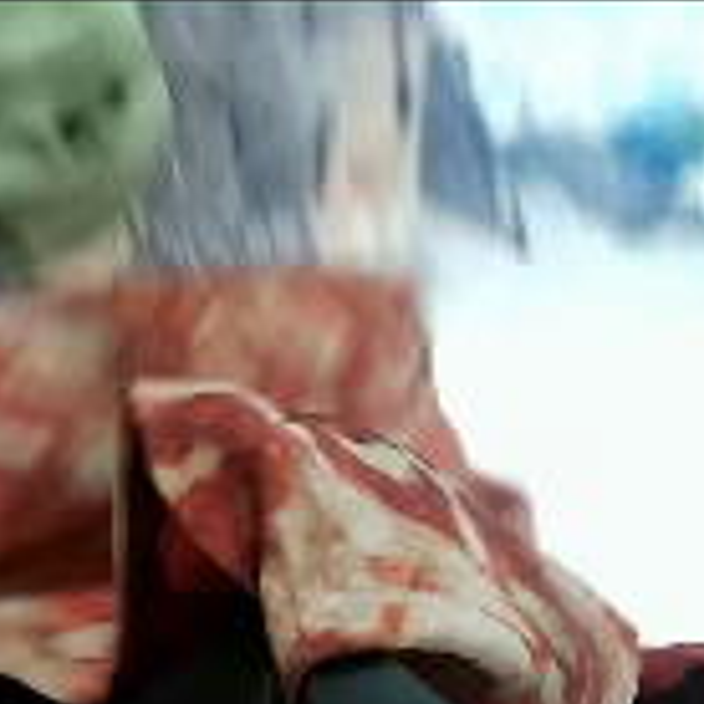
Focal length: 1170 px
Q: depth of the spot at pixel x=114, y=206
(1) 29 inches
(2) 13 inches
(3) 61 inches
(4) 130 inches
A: 1
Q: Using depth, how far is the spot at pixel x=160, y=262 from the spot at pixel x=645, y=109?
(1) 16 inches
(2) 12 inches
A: 2
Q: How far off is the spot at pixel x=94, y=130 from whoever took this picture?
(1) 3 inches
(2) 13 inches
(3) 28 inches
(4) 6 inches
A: 3
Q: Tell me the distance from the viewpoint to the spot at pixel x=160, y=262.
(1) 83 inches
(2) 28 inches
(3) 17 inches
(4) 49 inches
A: 2
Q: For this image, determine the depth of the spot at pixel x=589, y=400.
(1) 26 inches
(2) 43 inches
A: 1
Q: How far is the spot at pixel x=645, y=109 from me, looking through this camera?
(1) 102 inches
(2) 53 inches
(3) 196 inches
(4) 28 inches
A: 4
